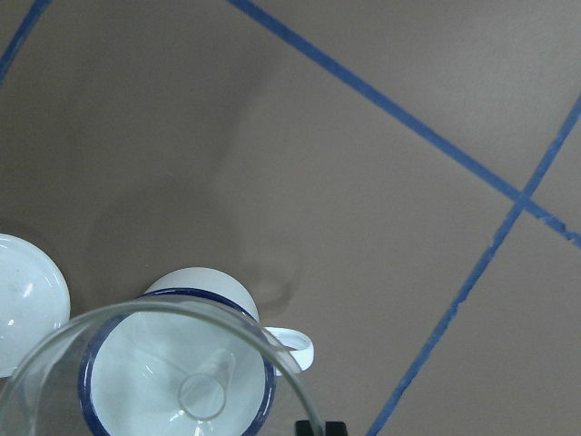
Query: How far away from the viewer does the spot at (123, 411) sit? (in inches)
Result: Approximately 8.8 inches.
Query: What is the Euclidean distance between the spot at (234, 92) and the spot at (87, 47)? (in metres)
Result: About 0.111 metres apart.
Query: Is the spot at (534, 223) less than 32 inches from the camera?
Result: yes
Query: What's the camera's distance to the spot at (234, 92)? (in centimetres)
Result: Close to 32.3 centimetres.
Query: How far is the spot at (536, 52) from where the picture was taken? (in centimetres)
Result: Its depth is about 34.8 centimetres.
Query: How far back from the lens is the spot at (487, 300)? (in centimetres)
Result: Around 36.0 centimetres.
